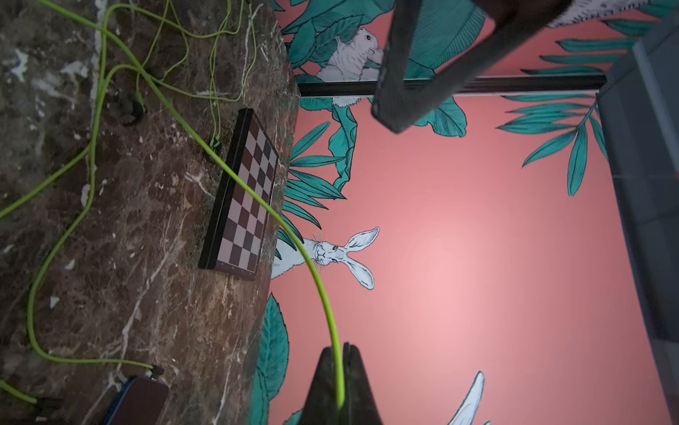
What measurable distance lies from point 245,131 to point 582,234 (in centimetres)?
85.1

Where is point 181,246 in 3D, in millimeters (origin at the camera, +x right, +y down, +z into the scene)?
(-214, 36, 327)

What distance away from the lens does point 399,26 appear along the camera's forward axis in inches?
3.54

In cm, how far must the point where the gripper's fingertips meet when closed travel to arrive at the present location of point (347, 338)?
57.8

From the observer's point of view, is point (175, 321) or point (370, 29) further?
point (370, 29)

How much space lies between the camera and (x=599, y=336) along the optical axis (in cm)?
55.5

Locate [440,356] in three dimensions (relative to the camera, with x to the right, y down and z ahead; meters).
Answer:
(0.256, 0.316, 0.584)

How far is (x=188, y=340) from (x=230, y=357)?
0.471ft

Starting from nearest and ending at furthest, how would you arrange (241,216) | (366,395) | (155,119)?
(366,395) → (155,119) → (241,216)

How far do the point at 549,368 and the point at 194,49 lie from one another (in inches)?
35.71

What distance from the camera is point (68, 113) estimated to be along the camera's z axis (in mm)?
198

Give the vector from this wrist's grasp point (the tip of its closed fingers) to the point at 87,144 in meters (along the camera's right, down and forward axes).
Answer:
(-0.224, -0.112, 0.118)

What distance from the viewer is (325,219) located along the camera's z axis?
714 millimetres

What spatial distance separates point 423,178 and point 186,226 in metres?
0.618

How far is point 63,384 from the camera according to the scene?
20.4 centimetres

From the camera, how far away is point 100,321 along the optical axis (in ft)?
0.757

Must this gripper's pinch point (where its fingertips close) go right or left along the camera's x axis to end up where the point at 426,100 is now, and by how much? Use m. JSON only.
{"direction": "right", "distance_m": 0.035}

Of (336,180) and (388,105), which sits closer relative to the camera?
(388,105)

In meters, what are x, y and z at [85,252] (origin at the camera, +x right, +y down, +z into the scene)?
(-0.228, 0.029, 0.215)

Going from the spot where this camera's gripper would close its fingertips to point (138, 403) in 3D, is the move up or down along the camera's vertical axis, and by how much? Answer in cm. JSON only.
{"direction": "down", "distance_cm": 14.3}

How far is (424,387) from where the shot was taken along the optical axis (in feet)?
1.872

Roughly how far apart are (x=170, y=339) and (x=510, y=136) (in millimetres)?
929

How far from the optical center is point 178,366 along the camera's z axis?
331 millimetres

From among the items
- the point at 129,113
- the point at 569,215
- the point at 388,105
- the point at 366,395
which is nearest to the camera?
the point at 366,395

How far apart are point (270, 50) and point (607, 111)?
945 mm

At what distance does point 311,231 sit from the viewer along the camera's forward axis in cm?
70.9

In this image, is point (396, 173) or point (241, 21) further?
point (396, 173)
